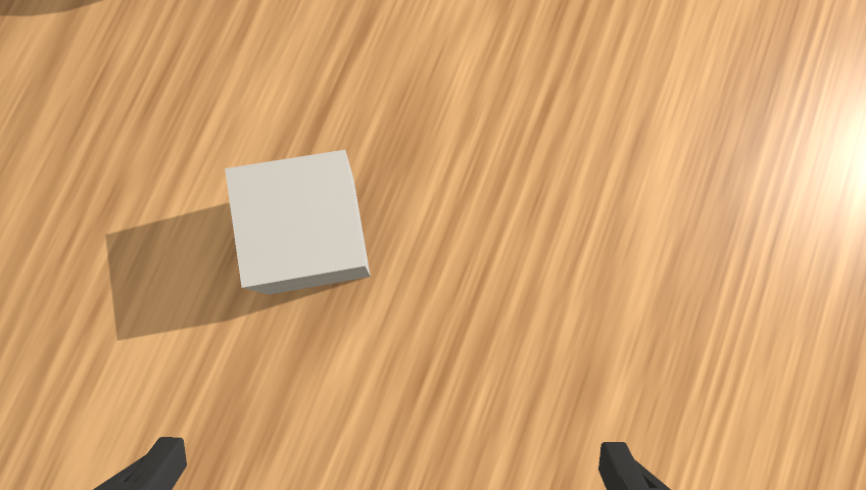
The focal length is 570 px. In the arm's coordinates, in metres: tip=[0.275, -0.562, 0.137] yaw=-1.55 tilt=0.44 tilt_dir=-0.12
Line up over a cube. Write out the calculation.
Cube: at (296, 223)
Going straight down, the gripper lands at: (393, 399)
Offset right in the image ~ -0.039 m
Offset up in the image ~ 0.072 m
Image right, in the arm's axes = (cos(yaw), sin(yaw)) = (cos(-1.55), sin(-1.55)) = (0.021, -1.000)
Image up, in the arm's axes = (-sin(yaw), cos(yaw)) = (1.000, 0.021)
Move = offset right * image right + offset up * image up = -0.039 * (0.021, -1.000) + 0.072 * (1.000, 0.021) = (0.071, 0.041) m
Target = tip + move = (0.275, -0.562) + (0.071, 0.041) = (0.346, -0.521) m
Distance to move = sqrt(0.071**2 + 0.041**2) = 0.082 m
Lined up before moving (within 0.02 m)? 0.082 >= 0.02, so no
